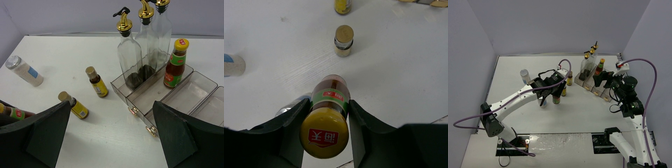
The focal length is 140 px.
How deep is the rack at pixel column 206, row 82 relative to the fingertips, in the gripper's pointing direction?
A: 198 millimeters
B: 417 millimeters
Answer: A
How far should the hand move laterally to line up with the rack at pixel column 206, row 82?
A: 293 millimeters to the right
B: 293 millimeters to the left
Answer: A
